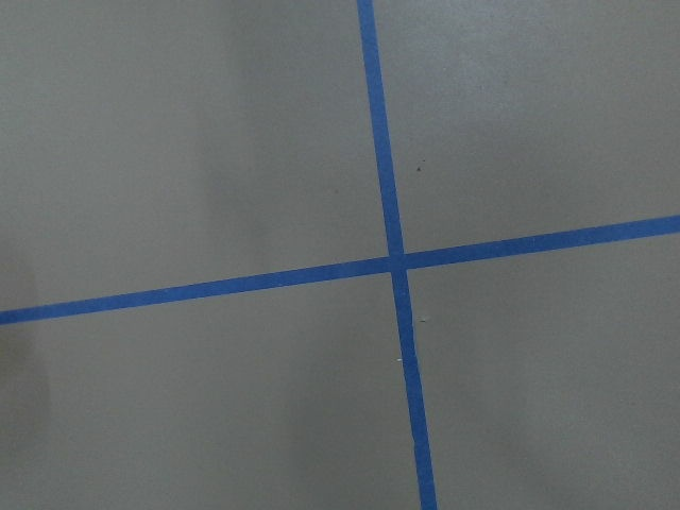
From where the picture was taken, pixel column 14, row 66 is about 37.5 centimetres away.
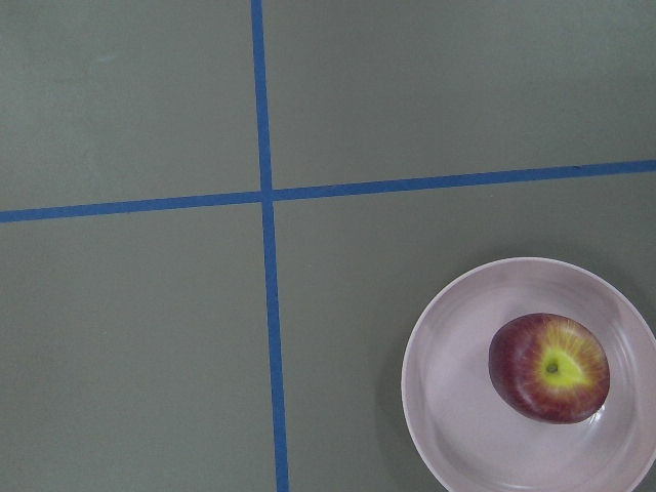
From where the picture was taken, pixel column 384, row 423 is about 39.0 centimetres away.
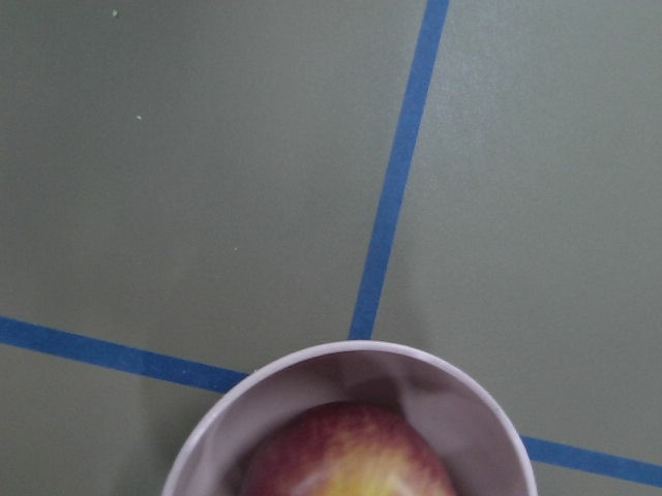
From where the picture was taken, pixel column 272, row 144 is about 20.7 centimetres away.
